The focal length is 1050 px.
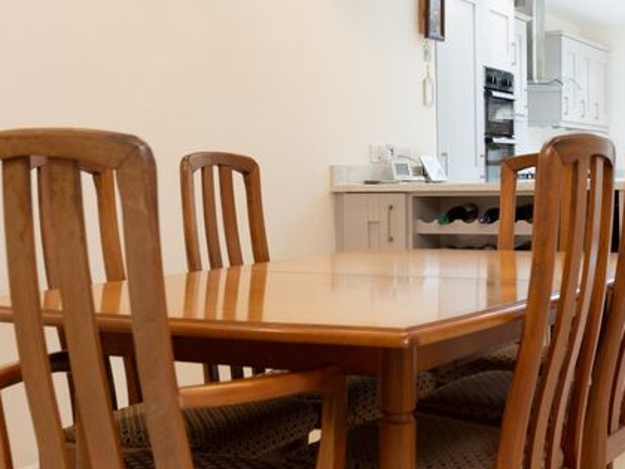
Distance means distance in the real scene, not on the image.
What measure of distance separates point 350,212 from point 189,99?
1084 mm

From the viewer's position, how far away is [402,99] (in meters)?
5.11

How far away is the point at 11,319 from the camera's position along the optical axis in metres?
1.58

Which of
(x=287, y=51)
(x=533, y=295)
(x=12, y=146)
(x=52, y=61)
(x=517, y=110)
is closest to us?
(x=12, y=146)

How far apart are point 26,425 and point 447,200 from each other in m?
2.11

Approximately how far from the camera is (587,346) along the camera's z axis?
189 cm

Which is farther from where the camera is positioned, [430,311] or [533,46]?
[533,46]

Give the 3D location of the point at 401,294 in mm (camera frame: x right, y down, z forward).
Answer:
(163, 108, 1921)

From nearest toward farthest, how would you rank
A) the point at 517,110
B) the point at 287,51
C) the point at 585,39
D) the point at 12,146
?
1. the point at 12,146
2. the point at 287,51
3. the point at 517,110
4. the point at 585,39

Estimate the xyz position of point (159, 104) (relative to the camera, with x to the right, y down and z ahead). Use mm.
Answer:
(-516, -444, 3647)

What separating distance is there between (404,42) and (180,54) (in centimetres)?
168

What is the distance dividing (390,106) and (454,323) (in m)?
3.55

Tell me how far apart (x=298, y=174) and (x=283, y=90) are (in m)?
0.36

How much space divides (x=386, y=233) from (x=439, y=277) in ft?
7.70

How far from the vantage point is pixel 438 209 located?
15.2 ft

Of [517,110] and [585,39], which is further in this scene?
[585,39]

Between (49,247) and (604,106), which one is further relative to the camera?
(604,106)

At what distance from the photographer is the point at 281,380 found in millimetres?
1513

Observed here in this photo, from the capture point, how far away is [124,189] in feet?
4.30

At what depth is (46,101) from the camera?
3.22 m

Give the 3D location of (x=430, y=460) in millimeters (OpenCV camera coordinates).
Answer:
(203, 384, 1804)

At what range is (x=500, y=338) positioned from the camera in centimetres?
197

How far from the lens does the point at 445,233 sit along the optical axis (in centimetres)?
445
